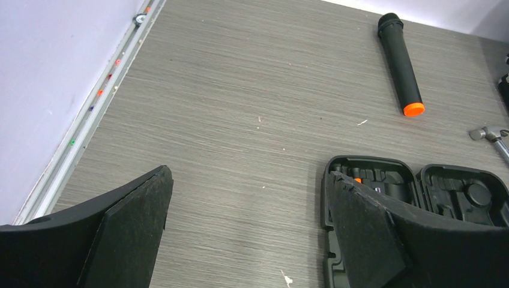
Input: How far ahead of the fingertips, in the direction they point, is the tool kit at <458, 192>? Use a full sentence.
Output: Ignoring sideways offset, the tool kit at <458, 192> is ahead of the fingertips along the approach axis by 11.8 cm.
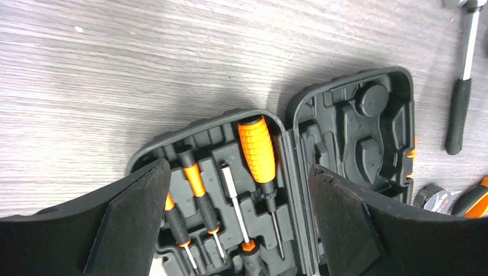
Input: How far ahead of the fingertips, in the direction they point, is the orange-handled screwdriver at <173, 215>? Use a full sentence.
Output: Ignoring sideways offset, the orange-handled screwdriver at <173, 215> is ahead of the fingertips along the approach axis by 0.8 cm.
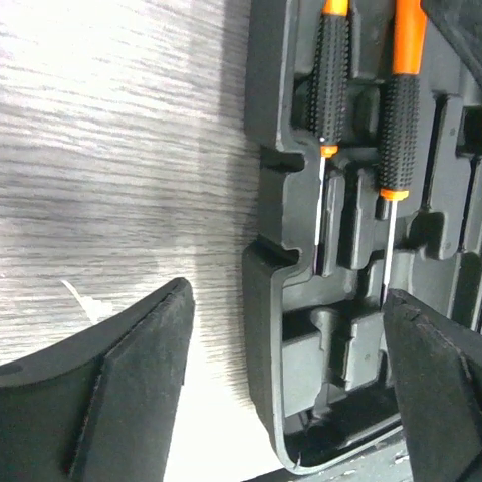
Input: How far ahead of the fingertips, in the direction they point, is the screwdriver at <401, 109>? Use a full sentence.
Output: Ignoring sideways offset, the screwdriver at <401, 109> is ahead of the fingertips along the approach axis by 6.1 cm.
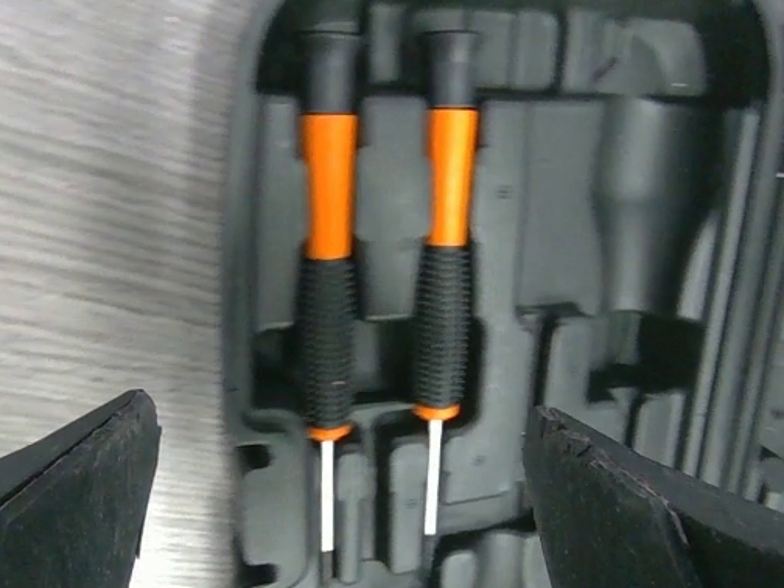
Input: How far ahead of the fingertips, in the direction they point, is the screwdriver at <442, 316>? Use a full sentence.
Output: Ignoring sideways offset, the screwdriver at <442, 316> is ahead of the fingertips along the approach axis by 2.8 cm.
